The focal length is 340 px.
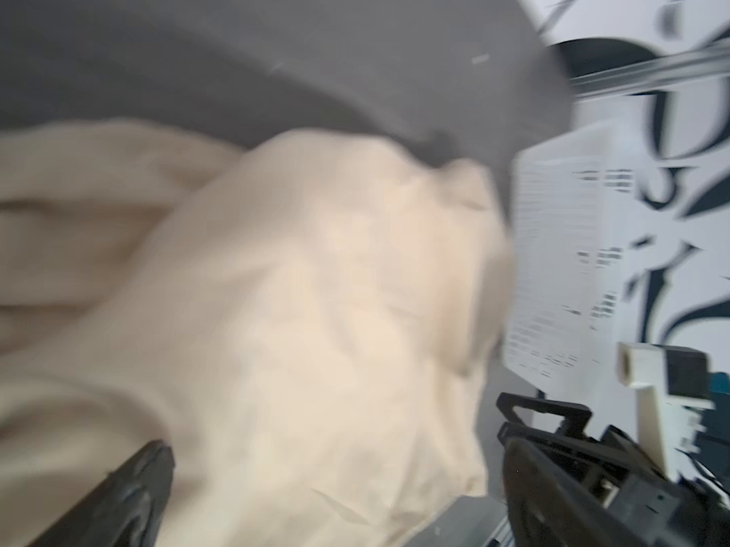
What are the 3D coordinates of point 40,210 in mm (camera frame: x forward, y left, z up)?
(115, 121, 22)

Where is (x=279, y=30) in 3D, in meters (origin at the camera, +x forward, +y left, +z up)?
(0.181, 0.047, 0.125)

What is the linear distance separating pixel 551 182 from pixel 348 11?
0.301 m

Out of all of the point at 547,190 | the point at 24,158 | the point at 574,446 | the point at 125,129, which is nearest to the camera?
the point at 24,158

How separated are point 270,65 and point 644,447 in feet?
1.115

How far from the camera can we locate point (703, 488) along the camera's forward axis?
0.261 meters

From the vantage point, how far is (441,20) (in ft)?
0.974

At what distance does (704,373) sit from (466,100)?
0.280 m

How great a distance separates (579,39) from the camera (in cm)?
56.4

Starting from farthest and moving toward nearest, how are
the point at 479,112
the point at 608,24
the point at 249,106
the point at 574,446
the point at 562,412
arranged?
1. the point at 608,24
2. the point at 479,112
3. the point at 562,412
4. the point at 574,446
5. the point at 249,106

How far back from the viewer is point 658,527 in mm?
247

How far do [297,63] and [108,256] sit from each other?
0.140m

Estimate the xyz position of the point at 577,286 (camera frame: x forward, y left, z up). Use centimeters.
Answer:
(38.4, -22.0, -1.3)

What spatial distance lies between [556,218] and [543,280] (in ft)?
0.220

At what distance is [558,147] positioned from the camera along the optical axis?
409mm

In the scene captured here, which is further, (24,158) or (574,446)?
(574,446)

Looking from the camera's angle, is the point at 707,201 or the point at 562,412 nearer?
the point at 562,412

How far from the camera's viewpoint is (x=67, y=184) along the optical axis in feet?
0.394

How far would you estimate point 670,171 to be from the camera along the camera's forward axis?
618mm

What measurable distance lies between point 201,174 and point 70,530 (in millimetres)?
137

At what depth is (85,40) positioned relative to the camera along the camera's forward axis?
4.68 inches

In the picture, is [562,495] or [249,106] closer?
[562,495]

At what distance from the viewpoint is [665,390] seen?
10.48 inches
